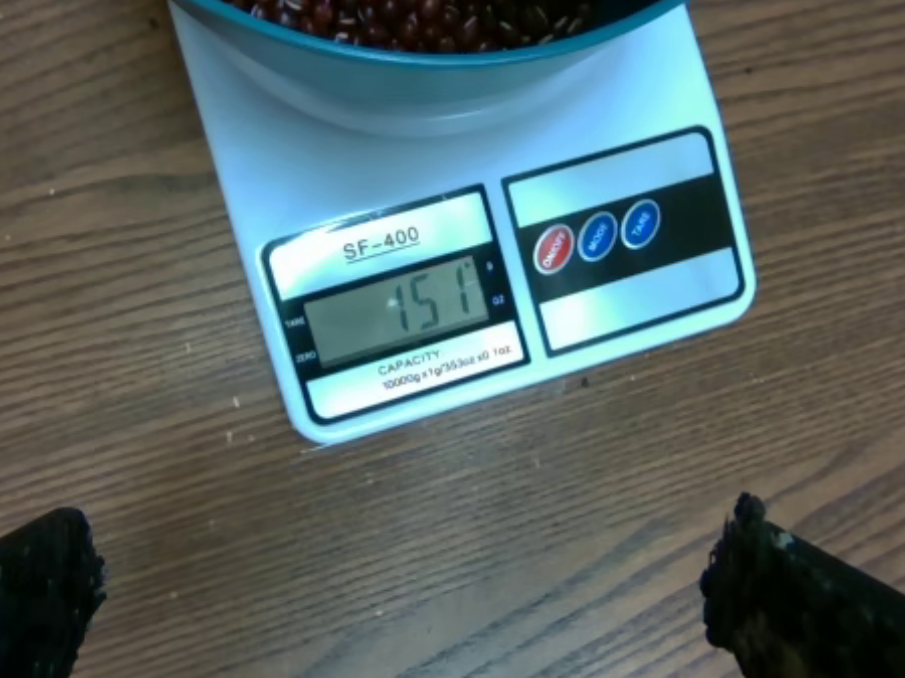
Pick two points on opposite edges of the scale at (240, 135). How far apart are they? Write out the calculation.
Physical size ≈ 15.0 cm
Edge pixels: (237, 231), (710, 96)
Size in the image = sqrt((710 - 237)^2 + (231 - 96)^2) = 492 px
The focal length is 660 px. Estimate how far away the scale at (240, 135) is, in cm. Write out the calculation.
Distance = focal length * physical size / size in the image = 660 * 15.0 / 492 = 20.1 cm
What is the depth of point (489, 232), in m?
0.20
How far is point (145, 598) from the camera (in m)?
0.20
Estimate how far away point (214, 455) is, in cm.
20.4
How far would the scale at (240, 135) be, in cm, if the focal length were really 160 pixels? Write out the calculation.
Distance = focal length * physical size / size in the image = 160 * 15.0 / 492 = 4.9 cm
